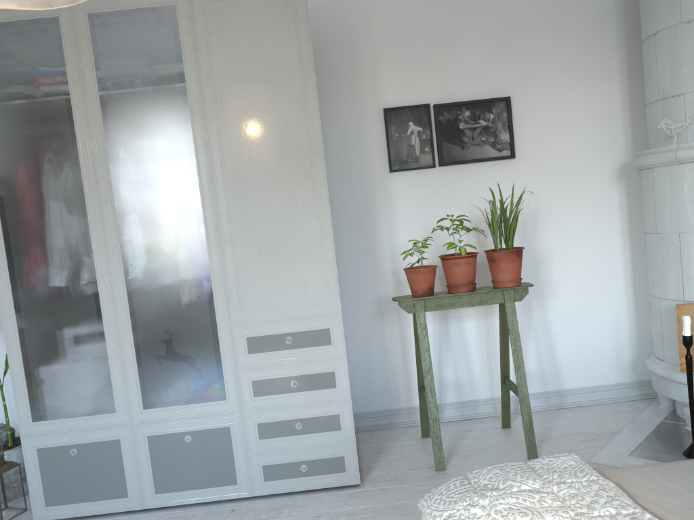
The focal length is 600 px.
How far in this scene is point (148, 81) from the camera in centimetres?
522

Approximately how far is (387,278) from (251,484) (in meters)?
1.30

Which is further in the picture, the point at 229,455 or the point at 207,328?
the point at 207,328

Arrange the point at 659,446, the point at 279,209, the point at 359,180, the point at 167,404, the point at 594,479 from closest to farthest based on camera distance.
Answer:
1. the point at 594,479
2. the point at 279,209
3. the point at 659,446
4. the point at 359,180
5. the point at 167,404

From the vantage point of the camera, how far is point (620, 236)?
3.33m

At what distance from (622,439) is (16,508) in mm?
2812

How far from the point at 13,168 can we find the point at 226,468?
4097 millimetres

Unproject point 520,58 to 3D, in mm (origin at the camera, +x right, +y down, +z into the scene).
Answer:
(936, -1146, 3237)

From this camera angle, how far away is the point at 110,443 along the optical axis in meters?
2.60

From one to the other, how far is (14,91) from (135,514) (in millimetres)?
4305

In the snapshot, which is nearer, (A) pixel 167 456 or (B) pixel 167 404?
(A) pixel 167 456

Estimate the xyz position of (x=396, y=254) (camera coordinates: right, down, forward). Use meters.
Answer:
(0.27, -0.09, 3.31)

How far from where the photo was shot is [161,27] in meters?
5.44

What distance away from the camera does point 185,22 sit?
8.07ft

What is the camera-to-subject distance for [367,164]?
3261mm

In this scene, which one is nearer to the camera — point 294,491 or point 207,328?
point 294,491

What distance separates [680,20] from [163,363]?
4.27m

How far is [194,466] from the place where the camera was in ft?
8.59

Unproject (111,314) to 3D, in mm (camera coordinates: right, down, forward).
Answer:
(-999, 185, 2549)

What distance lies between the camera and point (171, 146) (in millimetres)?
5230

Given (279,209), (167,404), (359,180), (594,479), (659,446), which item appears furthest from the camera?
(167,404)

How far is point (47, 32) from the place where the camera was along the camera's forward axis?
550 cm

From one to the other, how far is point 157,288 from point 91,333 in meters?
0.75
